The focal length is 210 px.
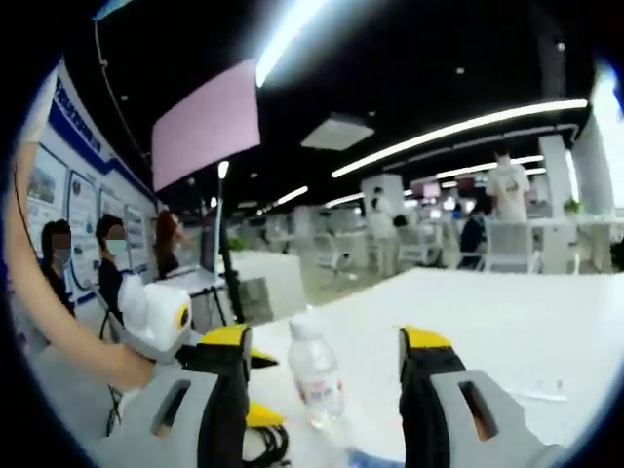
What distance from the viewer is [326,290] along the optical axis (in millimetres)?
3297

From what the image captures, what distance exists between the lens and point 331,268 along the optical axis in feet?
10.747

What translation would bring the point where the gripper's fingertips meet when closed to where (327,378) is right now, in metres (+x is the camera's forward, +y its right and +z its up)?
(0.061, -0.006, -0.098)

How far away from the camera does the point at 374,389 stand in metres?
0.263

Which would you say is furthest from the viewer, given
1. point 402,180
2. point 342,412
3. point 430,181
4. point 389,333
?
point 402,180

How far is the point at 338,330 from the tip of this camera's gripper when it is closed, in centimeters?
41.9

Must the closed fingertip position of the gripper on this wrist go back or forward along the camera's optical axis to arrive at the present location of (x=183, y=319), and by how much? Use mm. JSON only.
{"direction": "forward", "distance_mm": 33}

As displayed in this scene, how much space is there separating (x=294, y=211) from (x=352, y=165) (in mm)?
1890

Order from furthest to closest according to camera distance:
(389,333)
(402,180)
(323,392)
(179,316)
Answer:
1. (402,180)
2. (389,333)
3. (323,392)
4. (179,316)

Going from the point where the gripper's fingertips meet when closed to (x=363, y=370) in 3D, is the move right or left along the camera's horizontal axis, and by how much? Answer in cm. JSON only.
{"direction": "right", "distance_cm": 6.4}

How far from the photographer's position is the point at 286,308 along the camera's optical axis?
2041mm

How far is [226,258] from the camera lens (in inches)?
28.01

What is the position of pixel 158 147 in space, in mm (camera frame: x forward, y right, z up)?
(623, -713, 394)

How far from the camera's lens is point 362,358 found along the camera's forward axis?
0.360 m

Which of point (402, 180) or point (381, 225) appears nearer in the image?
point (381, 225)

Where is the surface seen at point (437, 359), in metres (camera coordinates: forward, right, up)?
(0.064, 0.046, -0.049)

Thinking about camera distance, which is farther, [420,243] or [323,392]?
[420,243]

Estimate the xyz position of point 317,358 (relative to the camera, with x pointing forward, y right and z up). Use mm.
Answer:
(192, -5, -127)

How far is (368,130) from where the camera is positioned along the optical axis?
2916 mm

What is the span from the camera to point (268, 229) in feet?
17.048

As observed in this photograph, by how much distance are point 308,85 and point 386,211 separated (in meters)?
2.275

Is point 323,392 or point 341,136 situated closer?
point 323,392

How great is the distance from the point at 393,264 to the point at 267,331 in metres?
3.176

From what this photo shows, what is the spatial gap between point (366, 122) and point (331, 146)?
33.45 inches

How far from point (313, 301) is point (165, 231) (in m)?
2.248

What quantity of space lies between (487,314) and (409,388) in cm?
51.3

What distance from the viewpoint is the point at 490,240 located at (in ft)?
4.666
